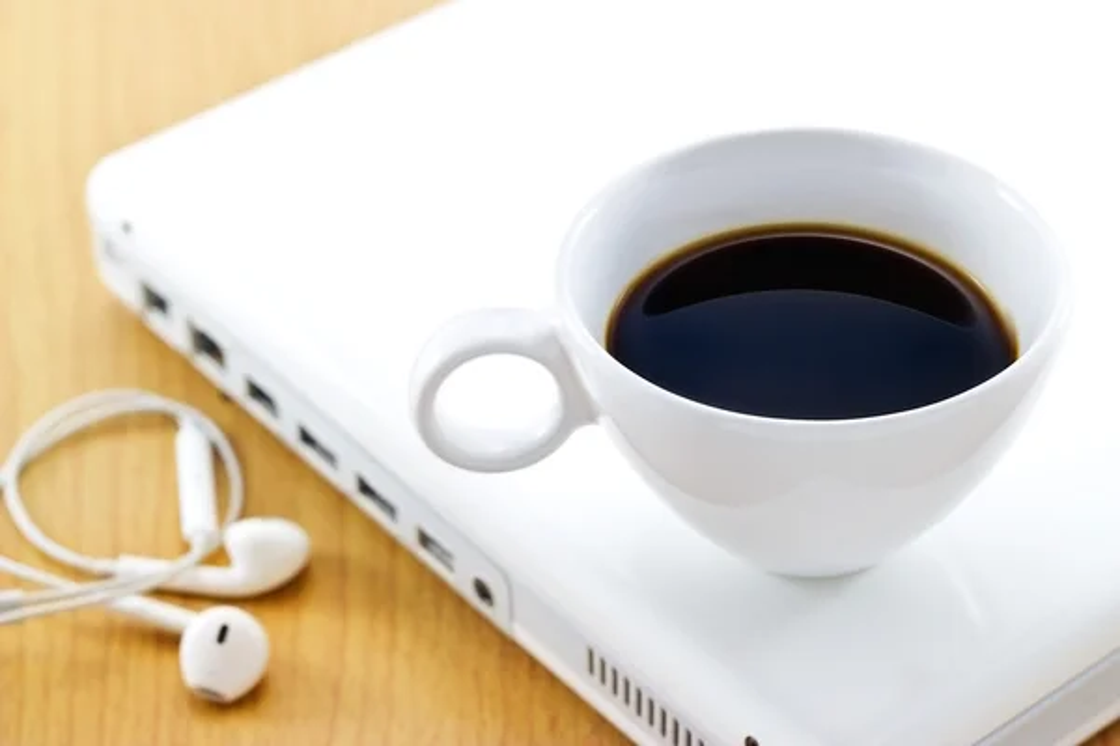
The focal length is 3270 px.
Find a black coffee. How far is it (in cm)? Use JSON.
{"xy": [809, 323], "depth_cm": 55.9}
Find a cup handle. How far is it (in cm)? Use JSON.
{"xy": [486, 344], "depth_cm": 53.4}
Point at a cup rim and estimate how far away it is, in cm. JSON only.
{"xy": [740, 418], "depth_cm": 51.5}
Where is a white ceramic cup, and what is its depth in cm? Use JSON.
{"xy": [747, 454], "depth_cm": 52.0}
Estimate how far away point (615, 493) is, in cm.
58.2
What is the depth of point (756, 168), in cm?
57.2
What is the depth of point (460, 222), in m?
0.64
